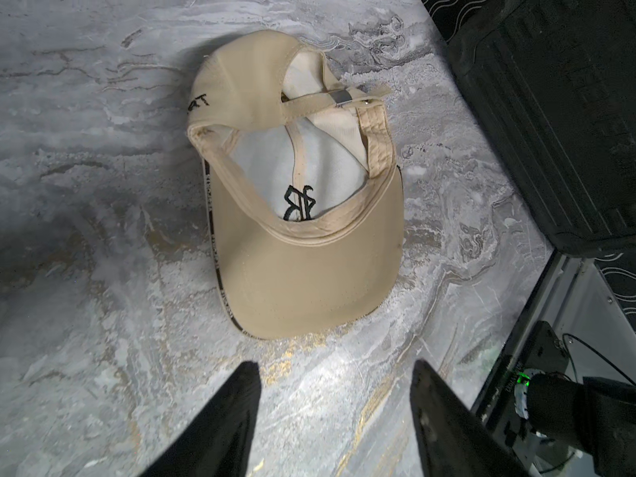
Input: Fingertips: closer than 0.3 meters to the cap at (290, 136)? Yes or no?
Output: yes
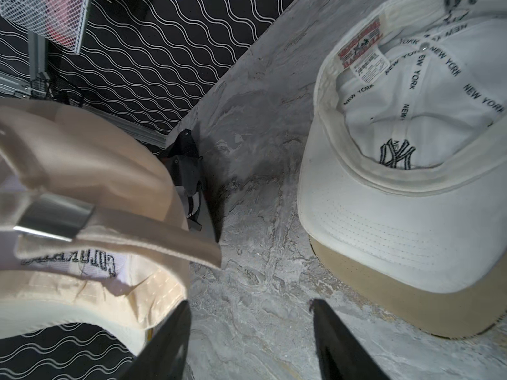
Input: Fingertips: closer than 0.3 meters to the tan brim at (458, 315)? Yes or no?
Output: yes
